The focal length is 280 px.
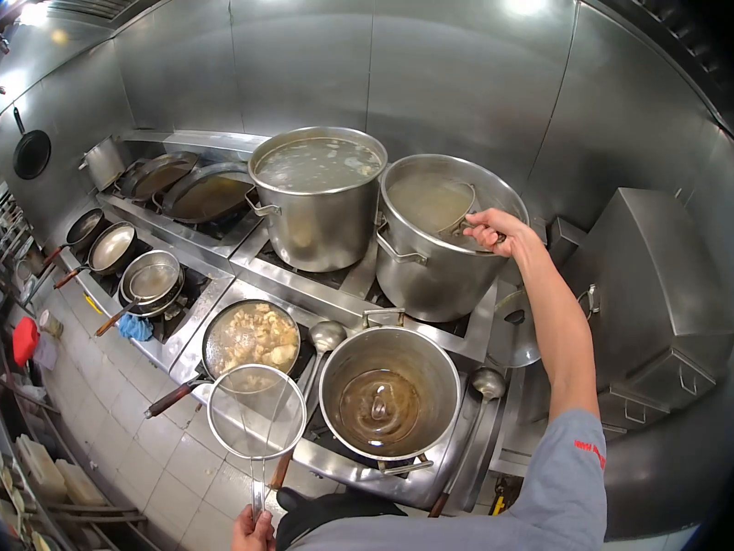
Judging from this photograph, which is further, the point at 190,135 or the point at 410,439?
the point at 190,135

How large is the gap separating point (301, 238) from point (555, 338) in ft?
2.179

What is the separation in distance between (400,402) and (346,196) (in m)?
0.561

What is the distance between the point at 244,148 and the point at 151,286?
0.663 metres

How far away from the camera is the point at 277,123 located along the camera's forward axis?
0.933 m

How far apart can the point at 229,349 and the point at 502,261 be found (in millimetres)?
737

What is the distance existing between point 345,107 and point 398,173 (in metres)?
0.375

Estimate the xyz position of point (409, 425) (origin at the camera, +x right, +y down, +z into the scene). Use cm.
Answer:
(11.7, 39.3, 66.2)

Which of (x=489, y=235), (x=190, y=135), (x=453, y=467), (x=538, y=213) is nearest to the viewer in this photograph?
(x=489, y=235)

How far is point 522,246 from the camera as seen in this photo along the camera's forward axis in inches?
16.14

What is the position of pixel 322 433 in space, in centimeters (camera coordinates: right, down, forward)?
(-10.9, 41.2, 64.7)

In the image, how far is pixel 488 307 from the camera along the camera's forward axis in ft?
2.602

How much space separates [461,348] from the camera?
2.378 feet

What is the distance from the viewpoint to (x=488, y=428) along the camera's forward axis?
669 millimetres

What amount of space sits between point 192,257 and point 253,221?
0.984 feet

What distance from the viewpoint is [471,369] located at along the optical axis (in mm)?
767

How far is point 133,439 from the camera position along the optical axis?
3.279ft

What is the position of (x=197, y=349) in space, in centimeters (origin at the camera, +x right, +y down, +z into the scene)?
(-53.8, 23.7, 76.0)

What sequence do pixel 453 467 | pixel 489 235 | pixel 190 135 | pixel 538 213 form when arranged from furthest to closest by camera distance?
pixel 190 135 → pixel 538 213 → pixel 453 467 → pixel 489 235

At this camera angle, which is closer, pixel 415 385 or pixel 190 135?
pixel 415 385

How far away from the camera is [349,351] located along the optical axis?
0.670 meters

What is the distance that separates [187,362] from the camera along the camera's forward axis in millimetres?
722
